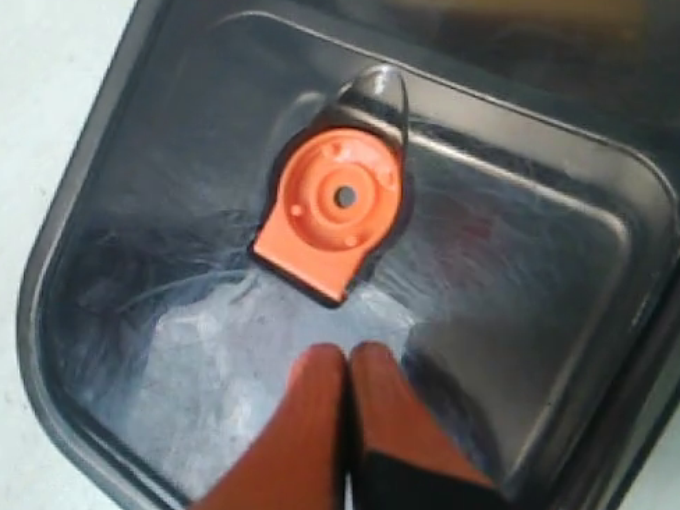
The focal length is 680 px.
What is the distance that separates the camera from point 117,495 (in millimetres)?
170

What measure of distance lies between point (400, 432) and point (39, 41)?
25.5 centimetres

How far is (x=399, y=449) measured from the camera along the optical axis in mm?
84

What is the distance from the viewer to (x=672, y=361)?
13.3cm

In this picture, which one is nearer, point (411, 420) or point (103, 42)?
point (411, 420)

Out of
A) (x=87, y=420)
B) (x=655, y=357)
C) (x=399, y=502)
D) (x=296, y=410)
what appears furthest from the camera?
(x=87, y=420)

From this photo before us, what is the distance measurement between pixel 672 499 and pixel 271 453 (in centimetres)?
14.8

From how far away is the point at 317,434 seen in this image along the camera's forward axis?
8.8 cm

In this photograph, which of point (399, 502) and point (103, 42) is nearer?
point (399, 502)

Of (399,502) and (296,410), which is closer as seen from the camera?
(399,502)

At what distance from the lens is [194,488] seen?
0.549ft

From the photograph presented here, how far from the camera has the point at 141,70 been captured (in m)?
0.19

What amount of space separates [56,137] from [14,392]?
0.10 metres

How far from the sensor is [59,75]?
10.73 inches

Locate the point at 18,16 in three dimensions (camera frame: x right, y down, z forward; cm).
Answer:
(-13.3, -9.9, 28.2)

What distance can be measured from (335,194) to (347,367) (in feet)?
0.19

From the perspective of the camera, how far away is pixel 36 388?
0.18 m

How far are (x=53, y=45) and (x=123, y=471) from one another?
18.3 cm

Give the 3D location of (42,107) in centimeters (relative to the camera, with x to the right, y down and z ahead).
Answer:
(-12.0, -5.9, 27.5)

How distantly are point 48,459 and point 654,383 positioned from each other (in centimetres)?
21.8

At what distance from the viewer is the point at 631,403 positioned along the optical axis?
0.13 meters

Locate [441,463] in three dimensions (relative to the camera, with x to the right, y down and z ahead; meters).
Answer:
(0.012, 0.024, 0.081)

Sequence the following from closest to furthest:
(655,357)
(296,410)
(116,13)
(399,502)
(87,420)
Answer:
(399,502) → (296,410) → (655,357) → (87,420) → (116,13)
